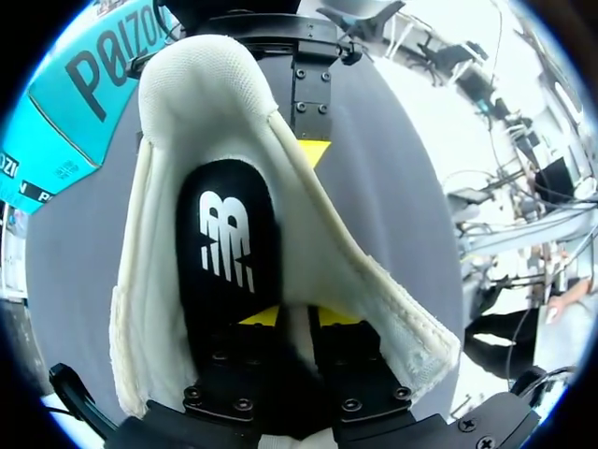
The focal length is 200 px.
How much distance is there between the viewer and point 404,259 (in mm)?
159

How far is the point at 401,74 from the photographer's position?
1.362 metres

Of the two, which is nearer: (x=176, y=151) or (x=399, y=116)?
(x=176, y=151)

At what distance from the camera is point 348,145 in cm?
17.7

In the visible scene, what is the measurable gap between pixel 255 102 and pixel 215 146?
39 mm

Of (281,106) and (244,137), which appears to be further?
(281,106)

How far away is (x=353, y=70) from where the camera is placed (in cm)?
22.1

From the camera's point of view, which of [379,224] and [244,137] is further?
[379,224]

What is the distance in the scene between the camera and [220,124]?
7.2 centimetres

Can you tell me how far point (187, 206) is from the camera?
0.300 ft

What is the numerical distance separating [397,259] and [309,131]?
129 mm

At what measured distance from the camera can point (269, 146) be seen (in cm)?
6.9

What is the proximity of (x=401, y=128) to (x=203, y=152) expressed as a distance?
23.0 centimetres

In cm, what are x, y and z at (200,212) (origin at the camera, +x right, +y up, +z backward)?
(-5.1, 0.9, -9.3)

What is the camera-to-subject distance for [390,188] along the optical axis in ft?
0.569

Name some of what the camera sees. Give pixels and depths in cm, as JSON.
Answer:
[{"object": "black insole", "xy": [229, 253], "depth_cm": 10.0}]

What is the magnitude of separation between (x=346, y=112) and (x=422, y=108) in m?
1.737

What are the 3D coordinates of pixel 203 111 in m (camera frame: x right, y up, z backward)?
(-0.038, 0.047, -0.062)
